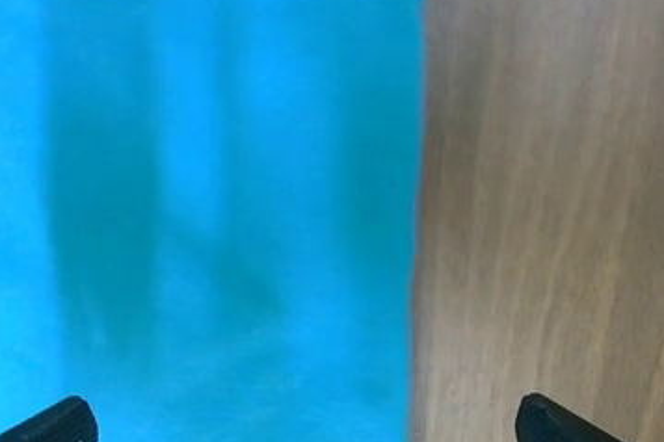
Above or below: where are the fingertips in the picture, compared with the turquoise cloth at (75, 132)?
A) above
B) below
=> B
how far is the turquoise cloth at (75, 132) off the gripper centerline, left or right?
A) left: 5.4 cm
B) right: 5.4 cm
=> A
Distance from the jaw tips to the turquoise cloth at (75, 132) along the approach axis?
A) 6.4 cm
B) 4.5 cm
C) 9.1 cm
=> A
